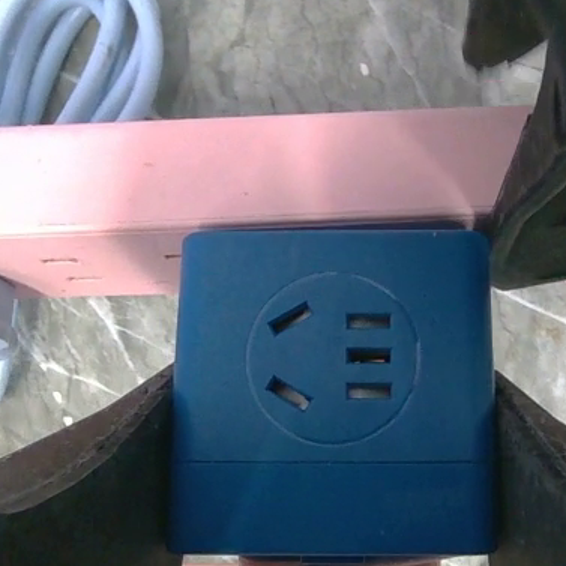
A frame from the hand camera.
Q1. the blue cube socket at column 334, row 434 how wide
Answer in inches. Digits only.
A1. 2.2

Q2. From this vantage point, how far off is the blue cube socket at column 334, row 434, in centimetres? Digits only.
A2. 11.2

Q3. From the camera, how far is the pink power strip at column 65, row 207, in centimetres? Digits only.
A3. 12.9

